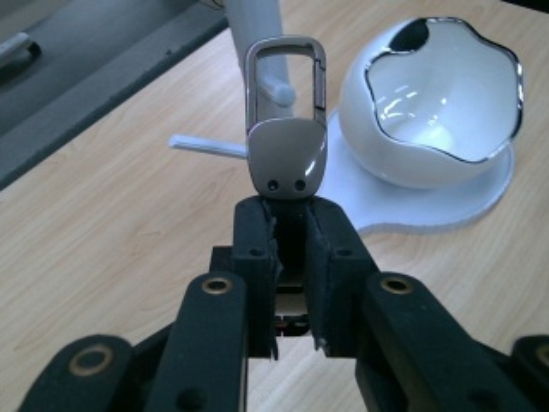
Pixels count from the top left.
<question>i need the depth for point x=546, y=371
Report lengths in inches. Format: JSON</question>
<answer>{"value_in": 2.3}</answer>
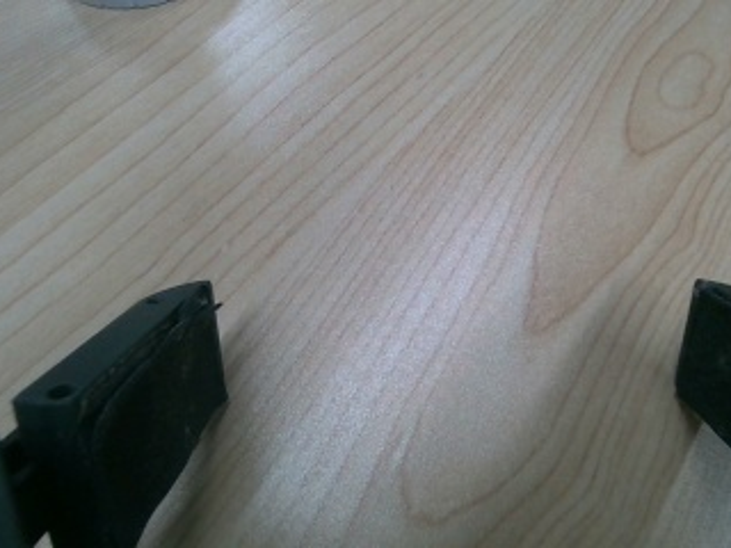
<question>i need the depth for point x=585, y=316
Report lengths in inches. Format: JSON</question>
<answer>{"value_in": 3.9}</answer>
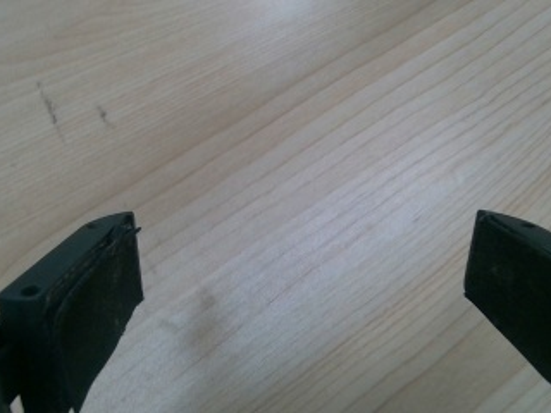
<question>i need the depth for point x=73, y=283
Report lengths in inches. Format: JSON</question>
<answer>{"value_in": 2.6}</answer>
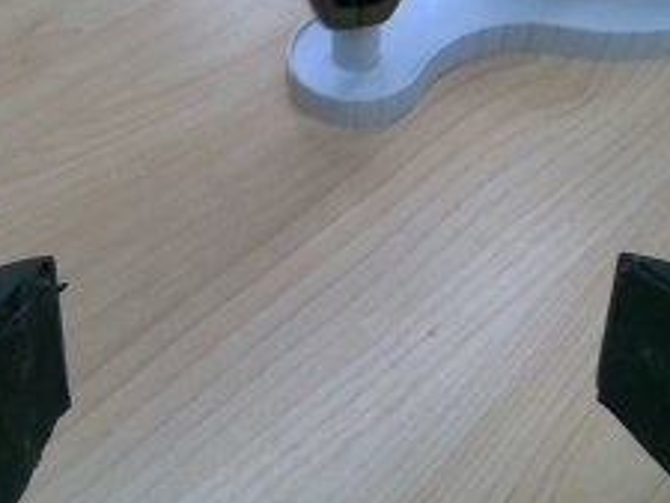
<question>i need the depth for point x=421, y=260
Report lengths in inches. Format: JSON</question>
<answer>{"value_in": 9.3}</answer>
